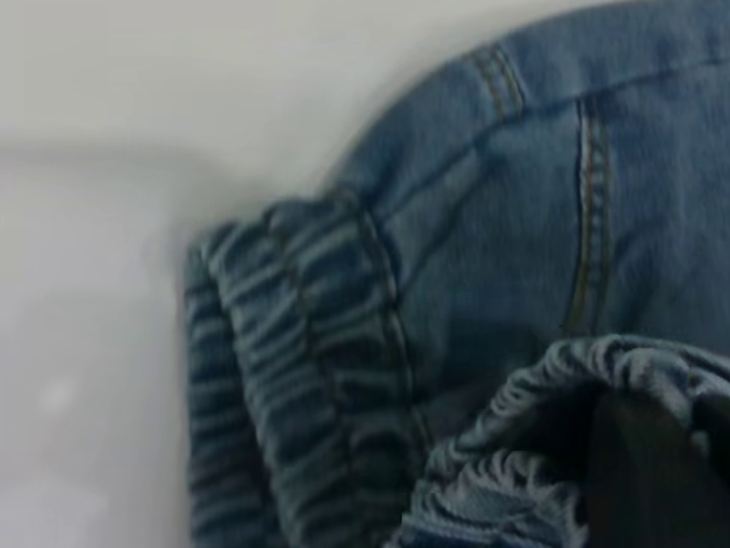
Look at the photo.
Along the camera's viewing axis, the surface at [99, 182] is 19.7 cm out.
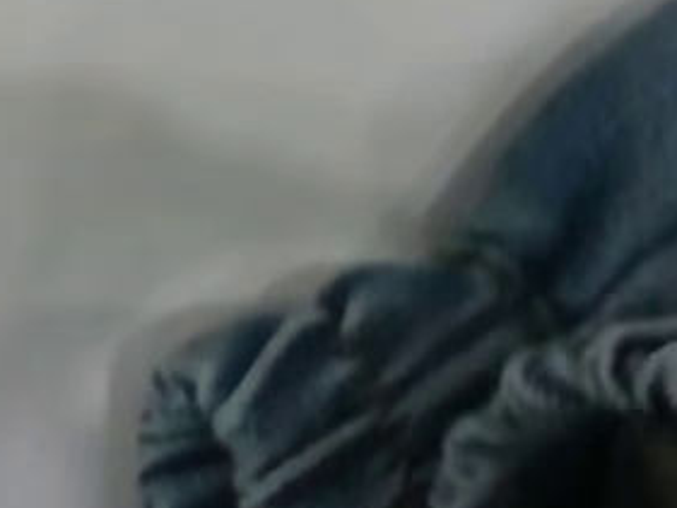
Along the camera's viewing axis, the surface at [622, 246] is 16.9 cm out.
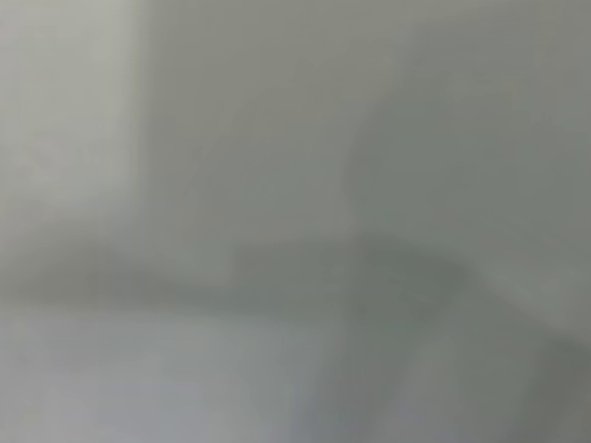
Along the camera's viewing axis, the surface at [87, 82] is 10.2 cm out.
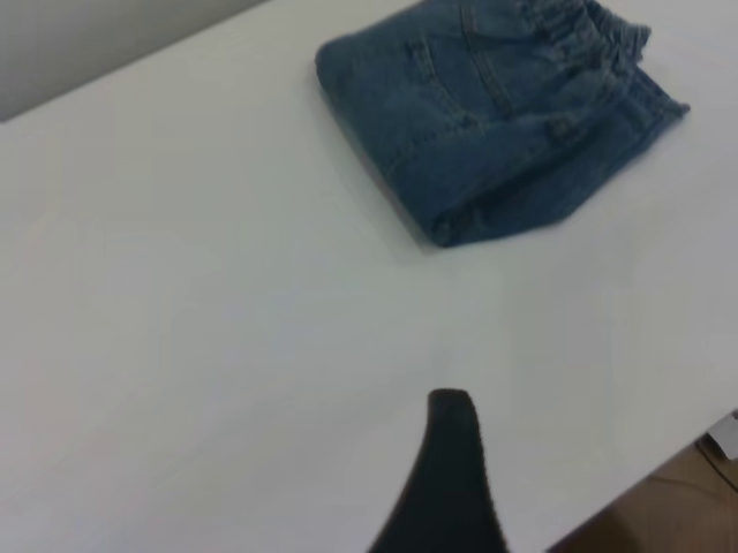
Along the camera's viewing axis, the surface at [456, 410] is 11.6 cm out.
